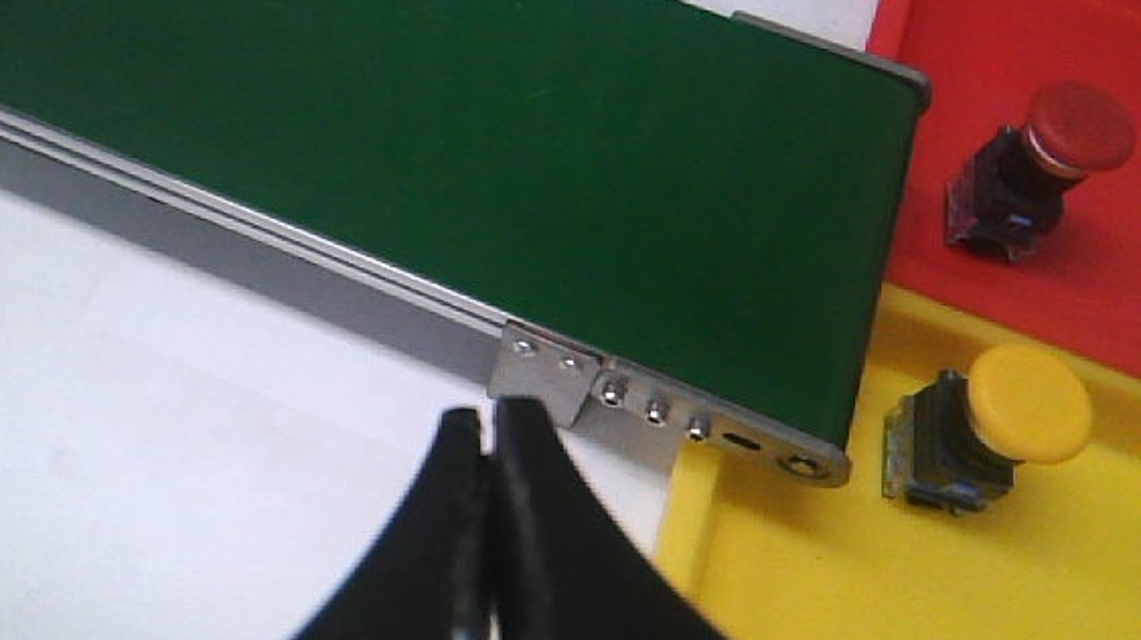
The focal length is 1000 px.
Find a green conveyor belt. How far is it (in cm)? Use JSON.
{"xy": [661, 181], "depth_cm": 34.5}
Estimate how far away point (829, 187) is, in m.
0.350
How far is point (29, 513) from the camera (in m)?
0.339
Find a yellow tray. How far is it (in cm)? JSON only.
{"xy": [890, 608], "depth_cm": 34.7}
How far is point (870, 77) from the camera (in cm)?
37.4
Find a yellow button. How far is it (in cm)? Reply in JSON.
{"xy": [1030, 406], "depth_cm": 30.7}
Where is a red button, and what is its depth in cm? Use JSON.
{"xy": [1081, 126], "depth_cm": 36.0}
